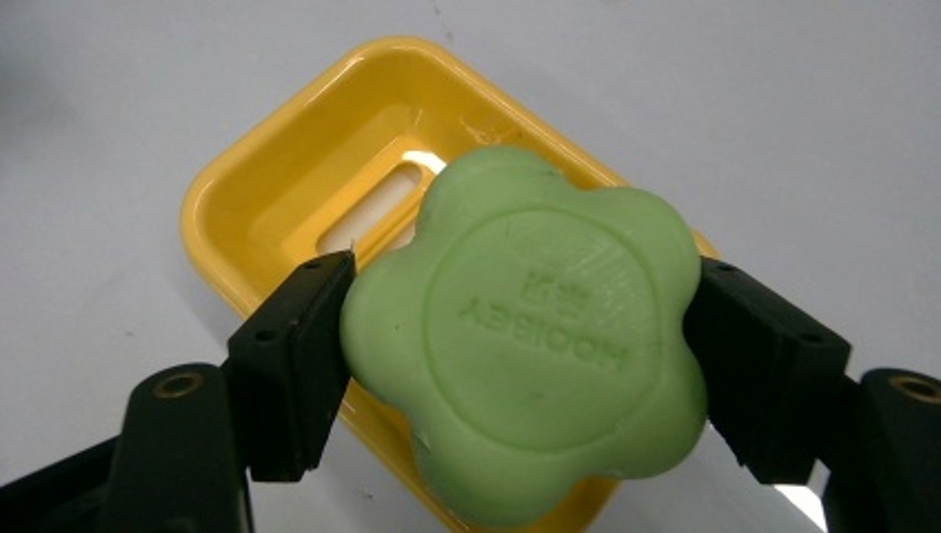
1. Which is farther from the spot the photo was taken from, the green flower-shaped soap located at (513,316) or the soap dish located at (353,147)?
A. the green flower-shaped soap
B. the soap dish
B
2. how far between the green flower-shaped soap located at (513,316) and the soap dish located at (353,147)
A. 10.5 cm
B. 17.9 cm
A
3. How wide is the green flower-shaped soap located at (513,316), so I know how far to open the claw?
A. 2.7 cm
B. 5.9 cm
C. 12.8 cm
B
